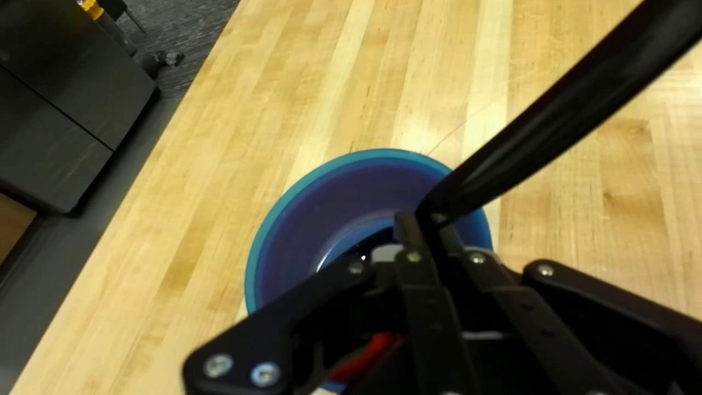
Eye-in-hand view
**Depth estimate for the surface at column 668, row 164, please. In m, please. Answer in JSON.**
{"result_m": 0.221}

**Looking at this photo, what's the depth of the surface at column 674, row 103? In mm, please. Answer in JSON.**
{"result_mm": 238}

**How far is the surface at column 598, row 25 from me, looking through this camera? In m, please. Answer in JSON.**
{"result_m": 0.290}

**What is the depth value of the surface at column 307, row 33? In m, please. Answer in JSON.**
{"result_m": 0.427}

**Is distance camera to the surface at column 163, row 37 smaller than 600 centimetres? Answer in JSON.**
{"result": true}

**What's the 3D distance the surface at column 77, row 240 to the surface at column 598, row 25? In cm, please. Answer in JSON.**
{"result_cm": 236.4}

